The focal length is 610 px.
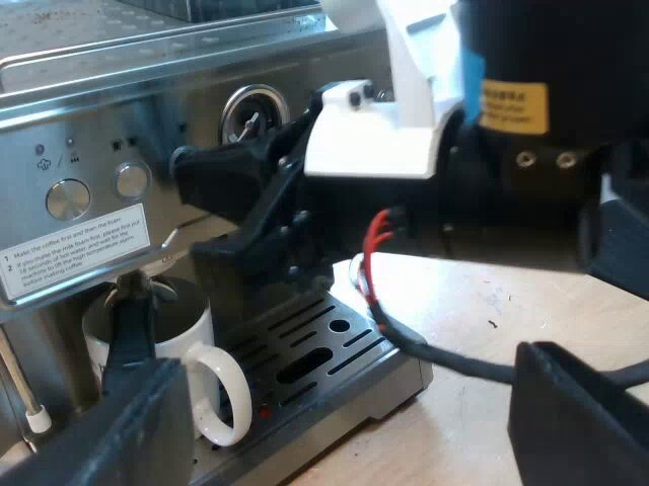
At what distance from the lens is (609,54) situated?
0.569ft

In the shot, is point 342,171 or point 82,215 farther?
point 82,215

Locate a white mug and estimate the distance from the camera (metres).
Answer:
(188, 334), 0.387 metres

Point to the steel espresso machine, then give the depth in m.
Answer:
[112, 101], 0.267 m

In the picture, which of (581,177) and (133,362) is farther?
(133,362)

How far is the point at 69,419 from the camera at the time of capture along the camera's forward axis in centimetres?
44.0

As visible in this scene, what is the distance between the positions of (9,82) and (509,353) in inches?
19.49

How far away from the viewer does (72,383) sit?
0.43 m

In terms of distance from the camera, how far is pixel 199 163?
280mm

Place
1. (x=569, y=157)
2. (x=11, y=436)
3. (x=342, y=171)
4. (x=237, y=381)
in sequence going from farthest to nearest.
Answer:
(x=11, y=436)
(x=237, y=381)
(x=342, y=171)
(x=569, y=157)

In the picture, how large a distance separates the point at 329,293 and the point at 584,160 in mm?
402

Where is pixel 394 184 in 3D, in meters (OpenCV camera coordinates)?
(0.022, -0.026, 0.219)

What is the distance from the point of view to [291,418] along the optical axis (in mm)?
452

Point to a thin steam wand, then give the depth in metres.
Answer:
[23, 390], 0.390 metres

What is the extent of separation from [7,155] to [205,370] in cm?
20.1

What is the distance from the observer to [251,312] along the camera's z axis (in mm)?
541

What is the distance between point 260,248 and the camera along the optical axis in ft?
0.70

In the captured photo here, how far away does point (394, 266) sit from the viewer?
0.73 metres

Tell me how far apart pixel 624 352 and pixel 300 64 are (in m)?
0.46

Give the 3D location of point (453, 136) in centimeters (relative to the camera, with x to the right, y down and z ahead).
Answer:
(4.3, -4.4, 21.9)
